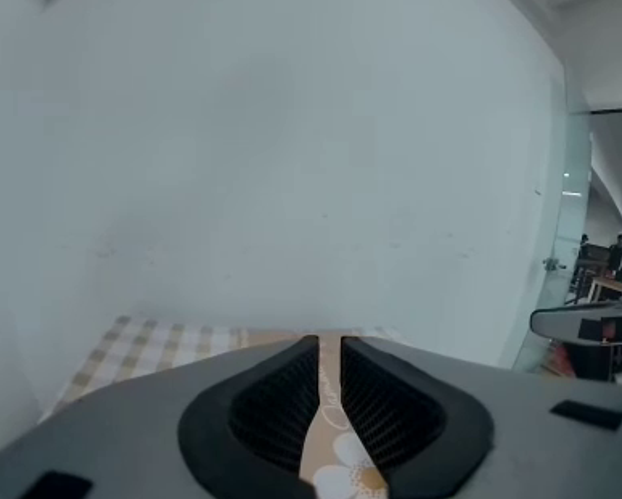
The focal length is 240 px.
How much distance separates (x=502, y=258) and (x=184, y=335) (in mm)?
1388

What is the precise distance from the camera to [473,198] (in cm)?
88.4

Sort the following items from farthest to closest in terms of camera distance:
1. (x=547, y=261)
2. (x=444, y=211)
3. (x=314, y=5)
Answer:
(x=547, y=261), (x=444, y=211), (x=314, y=5)

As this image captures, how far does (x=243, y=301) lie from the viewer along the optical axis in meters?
0.69

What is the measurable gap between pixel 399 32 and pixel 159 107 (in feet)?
2.62

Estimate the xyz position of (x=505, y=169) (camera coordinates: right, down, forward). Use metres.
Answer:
(0.934, -0.362, 0.918)

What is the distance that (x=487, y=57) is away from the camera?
0.73 meters

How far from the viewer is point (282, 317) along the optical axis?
739mm

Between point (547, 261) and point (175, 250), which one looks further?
point (547, 261)

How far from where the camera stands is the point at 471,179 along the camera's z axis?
2.813 feet

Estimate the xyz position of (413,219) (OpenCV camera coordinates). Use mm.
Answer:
(365, -101, 809)

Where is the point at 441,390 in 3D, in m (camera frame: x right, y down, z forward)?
(0.040, 0.045, 0.066)

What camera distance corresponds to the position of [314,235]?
0.71 meters

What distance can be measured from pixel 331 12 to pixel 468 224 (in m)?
0.96

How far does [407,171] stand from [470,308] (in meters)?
0.76

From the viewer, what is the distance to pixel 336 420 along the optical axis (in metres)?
0.39

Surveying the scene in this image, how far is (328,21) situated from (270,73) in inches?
10.35

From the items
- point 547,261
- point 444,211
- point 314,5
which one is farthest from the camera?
point 547,261

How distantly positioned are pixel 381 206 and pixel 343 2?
0.69 meters

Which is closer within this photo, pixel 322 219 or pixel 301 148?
pixel 301 148

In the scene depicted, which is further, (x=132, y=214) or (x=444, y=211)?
(x=444, y=211)

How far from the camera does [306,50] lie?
55.9cm

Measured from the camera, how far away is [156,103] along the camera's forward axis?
50.1 centimetres
